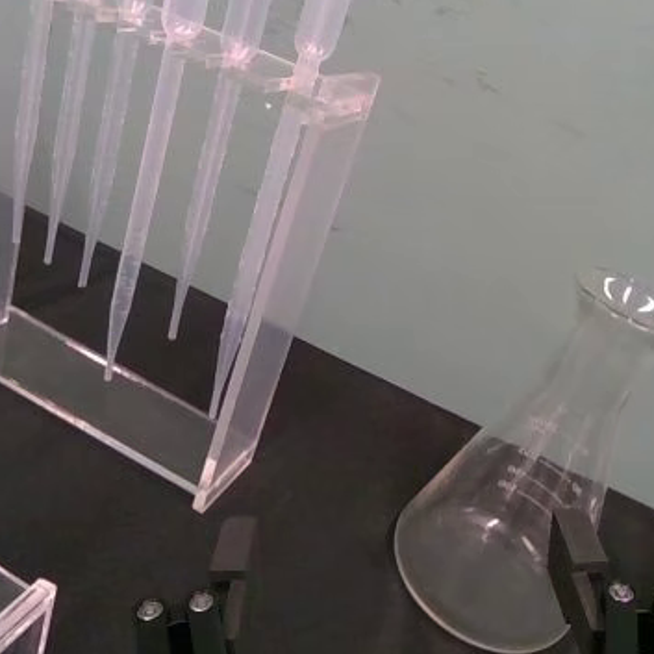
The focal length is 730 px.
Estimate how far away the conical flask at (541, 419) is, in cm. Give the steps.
Actual size ≈ 15.3 cm
Edge pixels: (458, 636), (598, 272)
Apparent size = √((598 − 458)² + (636 − 272)²) = 390 px
Depth = focal length × actual size / apparent size = 730 × 15.3 / 390 = 28.6 cm
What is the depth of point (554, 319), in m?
0.664
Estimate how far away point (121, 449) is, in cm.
31.8
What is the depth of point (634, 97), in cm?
58.6
